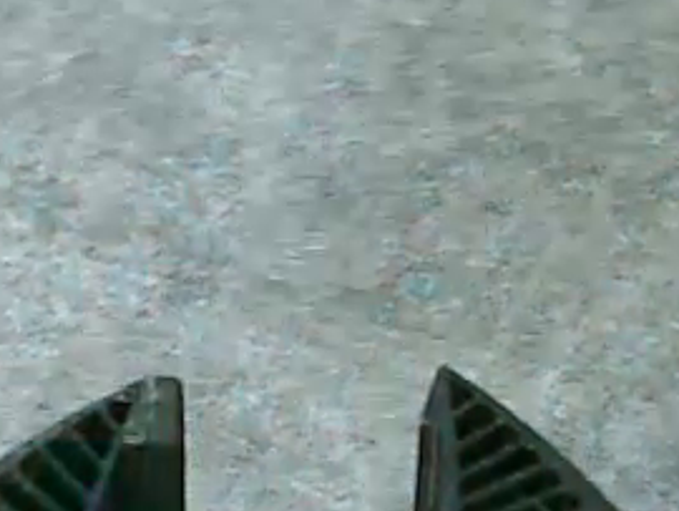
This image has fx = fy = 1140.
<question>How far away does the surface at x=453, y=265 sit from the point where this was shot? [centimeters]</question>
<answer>Its depth is about 17.2 centimeters.</answer>
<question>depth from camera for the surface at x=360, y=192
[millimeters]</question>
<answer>About 168 millimeters from the camera.</answer>
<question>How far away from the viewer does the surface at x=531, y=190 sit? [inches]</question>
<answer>Somewhere near 6.7 inches.</answer>
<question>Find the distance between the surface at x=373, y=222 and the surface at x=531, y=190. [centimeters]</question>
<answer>It comes to 2.3 centimeters.</answer>
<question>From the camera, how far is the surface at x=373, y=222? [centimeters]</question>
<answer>Somewhere near 17.0 centimeters.</answer>
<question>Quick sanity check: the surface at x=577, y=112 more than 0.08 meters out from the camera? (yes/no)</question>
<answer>Yes.</answer>
